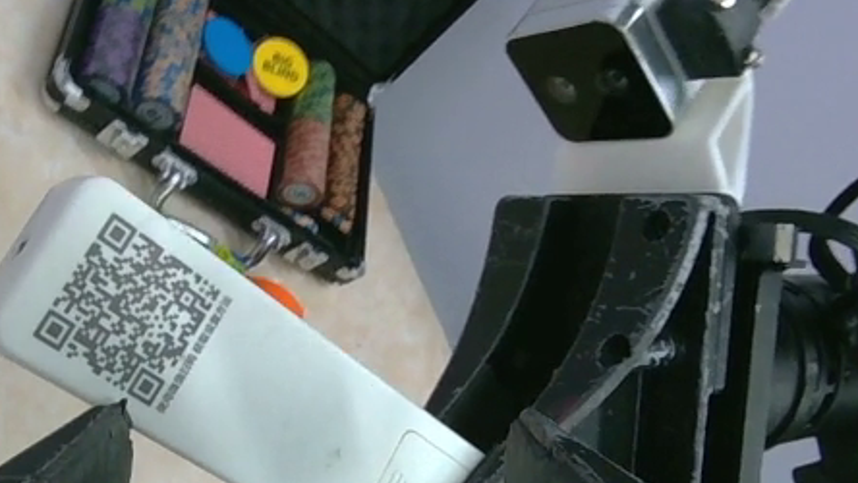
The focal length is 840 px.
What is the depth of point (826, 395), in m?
0.253
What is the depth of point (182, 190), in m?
0.603
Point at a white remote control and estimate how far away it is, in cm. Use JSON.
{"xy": [116, 308], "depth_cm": 14.5}
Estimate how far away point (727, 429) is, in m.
0.211
